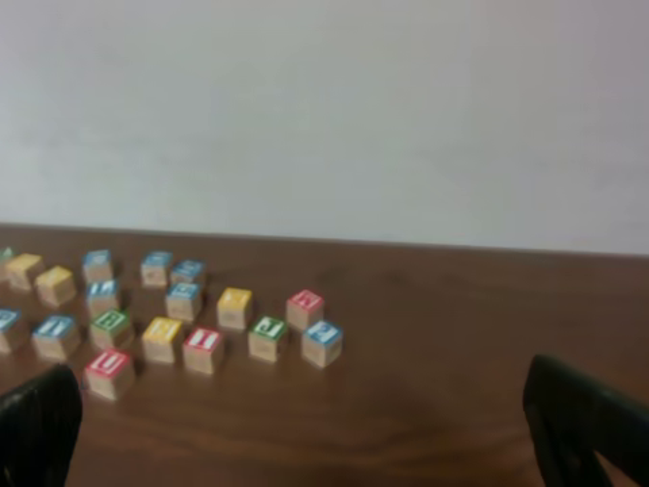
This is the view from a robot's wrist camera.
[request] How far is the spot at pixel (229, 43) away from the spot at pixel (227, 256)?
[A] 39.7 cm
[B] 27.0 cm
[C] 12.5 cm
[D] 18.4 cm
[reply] [B]
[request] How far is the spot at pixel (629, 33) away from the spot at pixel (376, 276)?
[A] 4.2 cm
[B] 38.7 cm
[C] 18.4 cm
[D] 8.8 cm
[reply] [B]
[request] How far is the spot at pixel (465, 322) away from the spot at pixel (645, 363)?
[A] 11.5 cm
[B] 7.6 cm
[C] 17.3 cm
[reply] [C]
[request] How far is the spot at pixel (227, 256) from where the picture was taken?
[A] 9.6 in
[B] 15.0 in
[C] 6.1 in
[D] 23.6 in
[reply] [D]
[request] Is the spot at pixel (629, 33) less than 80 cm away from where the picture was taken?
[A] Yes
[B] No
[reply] [A]
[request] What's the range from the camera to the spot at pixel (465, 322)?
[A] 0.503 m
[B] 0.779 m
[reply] [A]
